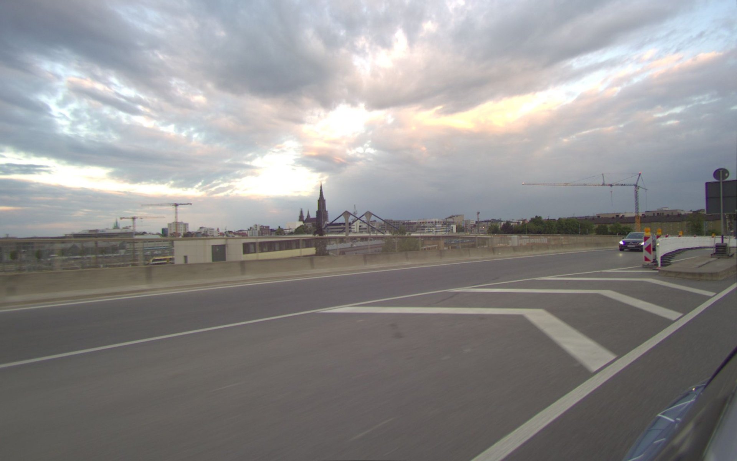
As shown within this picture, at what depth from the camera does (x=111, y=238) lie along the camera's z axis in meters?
11.3

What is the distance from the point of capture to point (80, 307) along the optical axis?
722cm

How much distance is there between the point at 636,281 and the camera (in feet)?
36.4

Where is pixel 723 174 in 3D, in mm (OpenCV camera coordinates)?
(17810, -2457, 18862)

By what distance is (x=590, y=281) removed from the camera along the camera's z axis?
11.2 meters

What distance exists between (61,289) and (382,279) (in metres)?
7.77

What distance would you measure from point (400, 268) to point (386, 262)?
39.1 inches

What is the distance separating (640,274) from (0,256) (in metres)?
18.9

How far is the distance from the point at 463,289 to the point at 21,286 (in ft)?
31.7

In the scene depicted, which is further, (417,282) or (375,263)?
(375,263)

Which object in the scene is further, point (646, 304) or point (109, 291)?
point (109, 291)

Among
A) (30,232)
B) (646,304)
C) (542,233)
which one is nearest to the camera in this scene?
(646,304)

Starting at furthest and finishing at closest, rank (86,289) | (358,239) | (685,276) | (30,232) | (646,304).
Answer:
(358,239), (685,276), (30,232), (86,289), (646,304)

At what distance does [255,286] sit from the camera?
989cm

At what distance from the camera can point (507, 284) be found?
34.3 feet

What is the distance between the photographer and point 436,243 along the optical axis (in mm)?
22404

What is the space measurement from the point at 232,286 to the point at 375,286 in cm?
373

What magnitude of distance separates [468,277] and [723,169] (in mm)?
16593

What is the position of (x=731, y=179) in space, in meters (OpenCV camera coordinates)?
(17.96, -2.17, 18.58)

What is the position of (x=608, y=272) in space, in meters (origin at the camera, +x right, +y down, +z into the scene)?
(8.71, 1.58, 13.56)

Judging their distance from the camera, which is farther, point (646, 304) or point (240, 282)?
point (240, 282)

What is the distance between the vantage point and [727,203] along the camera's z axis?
1867 cm

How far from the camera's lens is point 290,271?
12174mm
